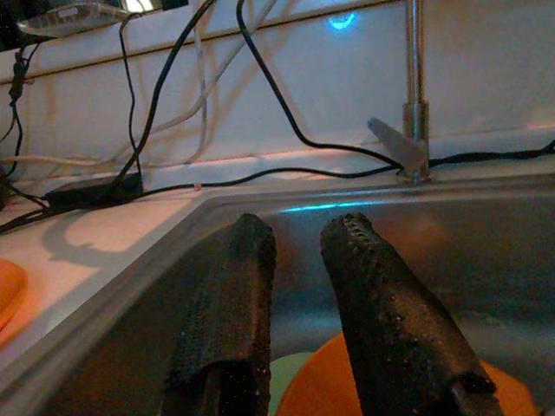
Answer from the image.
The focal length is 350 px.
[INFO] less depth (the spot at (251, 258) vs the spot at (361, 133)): spot at (251, 258)
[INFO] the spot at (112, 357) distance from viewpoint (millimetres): 242
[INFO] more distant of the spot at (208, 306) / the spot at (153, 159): spot at (153, 159)
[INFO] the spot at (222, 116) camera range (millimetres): 481
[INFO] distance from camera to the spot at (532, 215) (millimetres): 333
